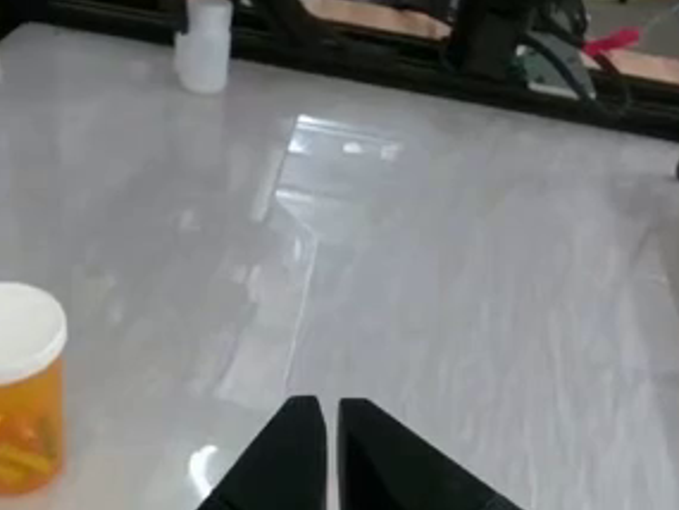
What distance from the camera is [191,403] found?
1.029 ft

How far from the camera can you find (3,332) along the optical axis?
23.9 centimetres

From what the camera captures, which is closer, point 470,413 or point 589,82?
point 470,413

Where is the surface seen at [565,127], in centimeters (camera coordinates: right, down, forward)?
(16.4, -9.2, 58.9)

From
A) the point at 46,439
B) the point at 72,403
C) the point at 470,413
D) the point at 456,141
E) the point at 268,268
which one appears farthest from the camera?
the point at 456,141

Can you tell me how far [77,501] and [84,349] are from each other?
0.08 metres

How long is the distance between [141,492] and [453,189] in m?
0.29

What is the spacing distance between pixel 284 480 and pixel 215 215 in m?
0.36

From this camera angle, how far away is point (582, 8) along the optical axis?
1.936ft

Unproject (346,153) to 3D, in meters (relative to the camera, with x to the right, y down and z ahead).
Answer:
(0.003, -0.064, 0.508)

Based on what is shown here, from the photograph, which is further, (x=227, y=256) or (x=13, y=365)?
(x=227, y=256)

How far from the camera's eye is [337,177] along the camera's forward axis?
0.48 m

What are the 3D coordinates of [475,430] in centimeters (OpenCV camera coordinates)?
(5.7, 7.5, 32.9)

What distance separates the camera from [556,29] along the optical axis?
590 mm

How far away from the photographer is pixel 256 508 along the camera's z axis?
0.07 meters

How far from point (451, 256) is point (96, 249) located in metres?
0.19

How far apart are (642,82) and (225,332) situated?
42.9 cm

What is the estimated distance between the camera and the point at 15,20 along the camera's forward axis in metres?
0.59

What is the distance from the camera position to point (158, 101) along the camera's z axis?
526 millimetres

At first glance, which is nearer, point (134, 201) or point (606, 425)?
point (606, 425)

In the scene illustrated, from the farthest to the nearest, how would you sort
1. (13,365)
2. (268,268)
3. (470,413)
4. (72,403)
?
(268,268), (470,413), (72,403), (13,365)

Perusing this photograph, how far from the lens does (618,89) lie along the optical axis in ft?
2.01

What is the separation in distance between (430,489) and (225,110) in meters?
0.48
